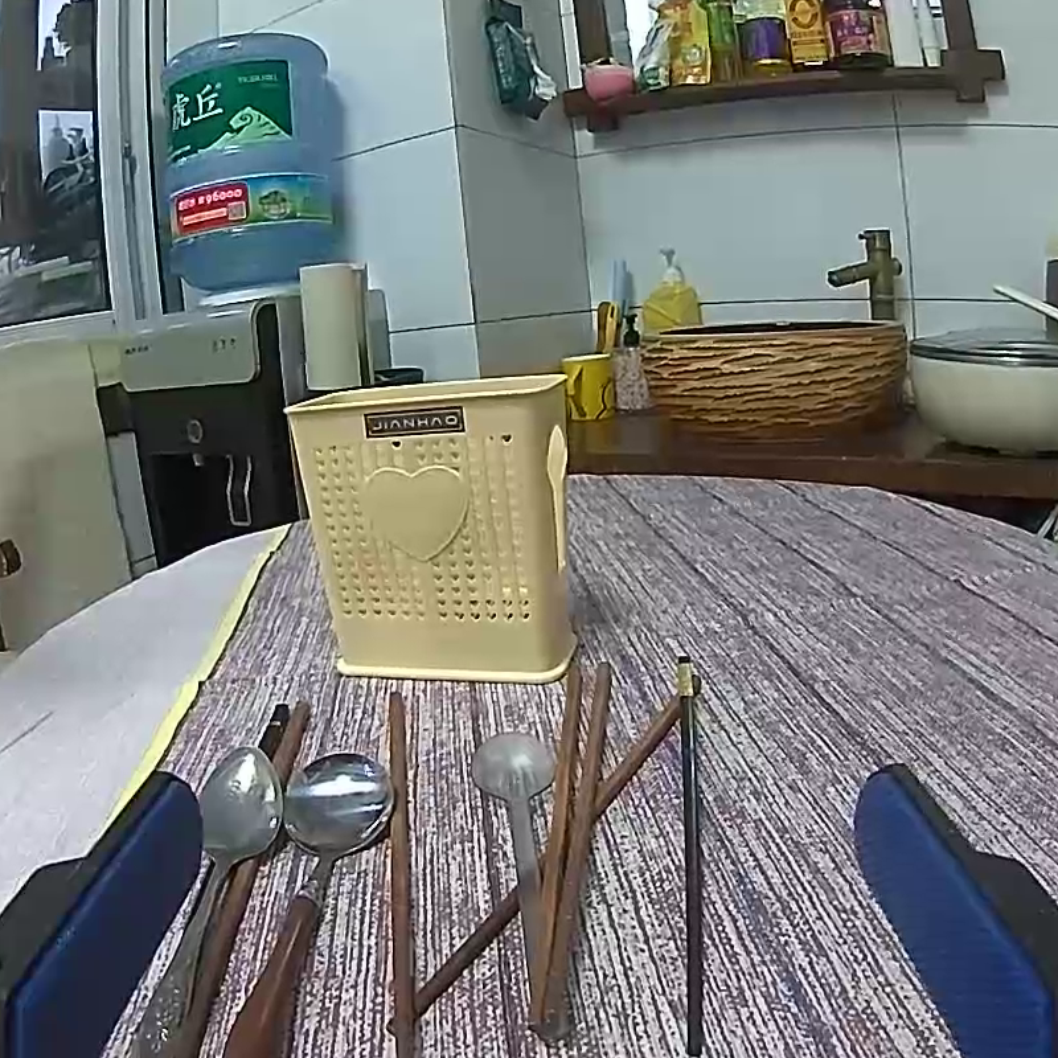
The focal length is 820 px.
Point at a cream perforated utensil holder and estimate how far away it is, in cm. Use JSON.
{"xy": [445, 536], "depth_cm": 40.9}
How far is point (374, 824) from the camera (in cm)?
29.5
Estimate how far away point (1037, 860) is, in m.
0.231
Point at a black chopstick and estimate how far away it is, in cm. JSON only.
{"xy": [692, 853], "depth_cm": 27.2}
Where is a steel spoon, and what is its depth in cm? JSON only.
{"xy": [240, 823], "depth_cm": 28.3}
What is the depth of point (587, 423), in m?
1.273
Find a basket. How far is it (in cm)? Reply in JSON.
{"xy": [775, 370], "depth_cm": 93.0}
